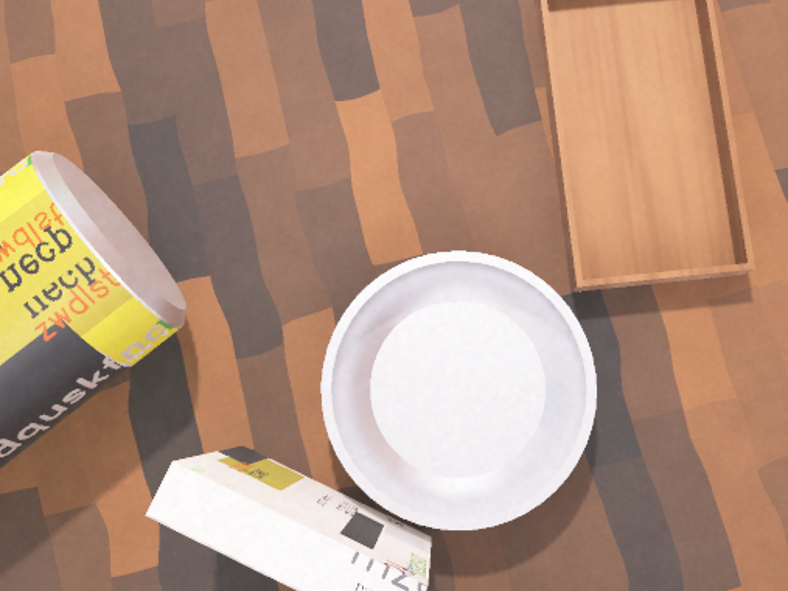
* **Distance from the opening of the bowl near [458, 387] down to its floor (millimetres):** 19mm
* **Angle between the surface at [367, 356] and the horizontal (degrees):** 36°
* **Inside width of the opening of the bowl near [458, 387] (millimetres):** 86mm
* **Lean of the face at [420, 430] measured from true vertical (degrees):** 90°
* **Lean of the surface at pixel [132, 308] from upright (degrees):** 37°
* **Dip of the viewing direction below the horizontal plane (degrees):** 83°
